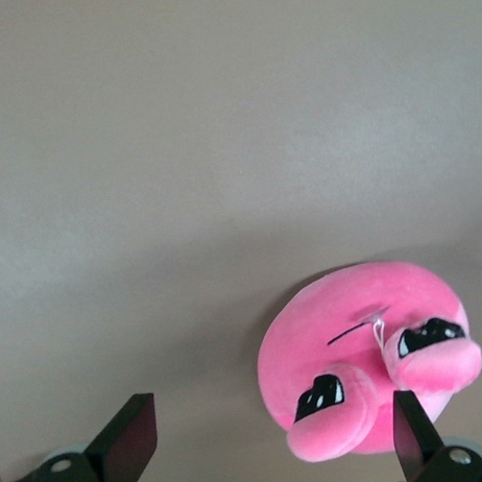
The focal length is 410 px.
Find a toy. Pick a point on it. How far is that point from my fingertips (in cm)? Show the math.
Where the fingertips would meet: at (275, 399), depth ≈ 16.4 cm
Toy: at (375, 329), depth ≈ 27.3 cm
Ahead = object depth - fingertip depth = 27.3 - 16.4 = 10.9 cm
Right of the fingertips ≈ 6.0 cm
Down from the fingertips ≈ -0.8 cm
Distance = √(ahead² + right² + down²) = √(10.9² + 6.0² + (-0.8)²) = 12.5 cm
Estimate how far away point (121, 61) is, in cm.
38.3
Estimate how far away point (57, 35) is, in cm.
38.1
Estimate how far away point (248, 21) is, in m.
0.375
